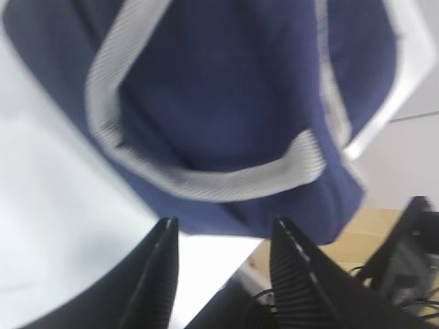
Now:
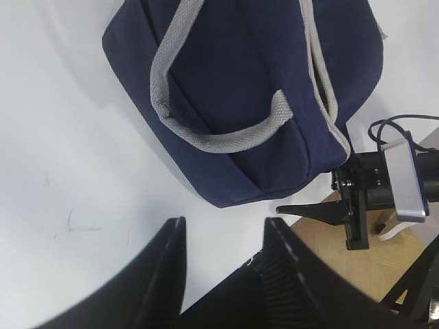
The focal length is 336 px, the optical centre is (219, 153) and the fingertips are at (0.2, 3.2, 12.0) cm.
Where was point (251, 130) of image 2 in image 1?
[252, 175]
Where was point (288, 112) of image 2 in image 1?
[318, 163]
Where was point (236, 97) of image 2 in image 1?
[227, 126]
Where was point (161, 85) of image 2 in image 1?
[108, 102]
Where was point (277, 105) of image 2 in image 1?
[303, 154]
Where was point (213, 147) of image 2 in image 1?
[195, 191]
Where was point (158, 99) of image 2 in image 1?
[105, 121]
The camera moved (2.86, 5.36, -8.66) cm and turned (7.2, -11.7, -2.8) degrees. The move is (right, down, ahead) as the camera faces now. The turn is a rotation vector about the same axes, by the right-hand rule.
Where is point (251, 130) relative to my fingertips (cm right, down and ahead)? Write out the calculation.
Match in image 1: (252, 175)
Lens distortion: small
With the camera's turn undone = (252, 175) rotated by (-7.2, 11.7, 2.8) degrees = (323, 223)
Shift in y = 223 - 130 = 93 px
Pixels from centre = 223 - 153 = 70 px
Depth = (focal length · move down - pixels from centre · move ahead) / shift = (336 · 5.36 - 70 · (-8.66)) / 93 = (1800.96 - (-606.2)) / 93 = 2407.16 / 93 = 25.9 cm
Right of the camera = (x - centre x) · depth / focal length = (251 - 219) · 25.9 / 336 = 2.5 cm
Down from the camera = (y - centre y) · depth / focal length = (130 - 153) · 25.9 / 336 = -1.8 cm
Offset = (right, down, depth) - fingertips = (2.5, -1.8, 25.9) - (0.2, 3.2, 12.0) = (2.3, -5.0, 13.9) cm
Would closing now pinch that exact spot? no
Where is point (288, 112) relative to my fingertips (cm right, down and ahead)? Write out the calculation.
Match in image 1: (318, 163)
Lens distortion: small
With the camera's turn undone = (318, 163) rotated by (-7.2, 11.7, 2.8) degrees = (399, 216)
Shift in x = 399 - 288 = 111 px
Pixels from centre = 399 - 219 = 180 px
Depth = (focal length · move right - pixels from centre · move ahead) / shift = (336 · 2.86 - 180 · (-8.66)) / 111 = (960.96 - (-1558.8)) / 111 = 2519.76 / 111 = 22.7 cm
Right of the camera = (x - centre x) · depth / focal length = (288 - 219) · 22.7 / 336 = 4.7 cm
Down from the camera = (y - centre y) · depth / focal length = (112 - 153) · 22.7 / 336 = -2.8 cm
Offset = (right, down, depth) - fingertips = (4.7, -2.8, 22.7) - (0.2, 3.2, 12.0) = (4.5, -6.0, 10.7) cm
Would closing now pinch that exact spot? no
